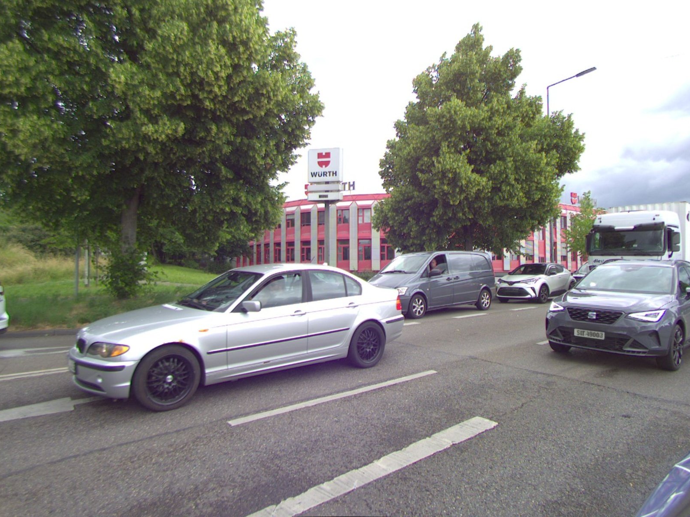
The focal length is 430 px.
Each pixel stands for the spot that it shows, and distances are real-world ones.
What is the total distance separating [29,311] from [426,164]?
14.1 meters

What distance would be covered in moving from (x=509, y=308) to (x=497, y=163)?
6.53 m

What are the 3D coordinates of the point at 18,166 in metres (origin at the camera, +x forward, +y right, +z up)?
(10.29, -7.86, 2.13)

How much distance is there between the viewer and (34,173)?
10525 mm

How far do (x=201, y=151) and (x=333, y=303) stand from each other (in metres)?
5.71

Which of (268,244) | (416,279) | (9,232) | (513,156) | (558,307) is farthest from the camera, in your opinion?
(268,244)

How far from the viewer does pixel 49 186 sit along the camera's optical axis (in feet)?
40.3

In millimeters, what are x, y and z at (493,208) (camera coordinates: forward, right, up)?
(18580, 6447, 2088)

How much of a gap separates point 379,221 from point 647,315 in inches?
598

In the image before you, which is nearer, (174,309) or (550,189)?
(174,309)

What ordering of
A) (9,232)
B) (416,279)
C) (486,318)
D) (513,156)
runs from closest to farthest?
(486,318) < (416,279) < (513,156) < (9,232)

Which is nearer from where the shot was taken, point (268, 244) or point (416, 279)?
point (416, 279)

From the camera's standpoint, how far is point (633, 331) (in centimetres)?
582

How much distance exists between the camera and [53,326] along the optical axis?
9.79 metres

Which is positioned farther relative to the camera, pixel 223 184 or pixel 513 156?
pixel 513 156

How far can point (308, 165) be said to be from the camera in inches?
1075

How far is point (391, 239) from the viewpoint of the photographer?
2220cm

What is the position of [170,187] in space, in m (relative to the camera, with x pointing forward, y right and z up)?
(11.03, -4.49, 1.76)

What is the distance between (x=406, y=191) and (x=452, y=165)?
321 cm

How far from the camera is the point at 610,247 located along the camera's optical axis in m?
15.4

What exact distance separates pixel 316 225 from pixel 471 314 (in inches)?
1235

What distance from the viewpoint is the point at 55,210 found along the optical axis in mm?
11688

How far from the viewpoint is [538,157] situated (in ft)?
54.8
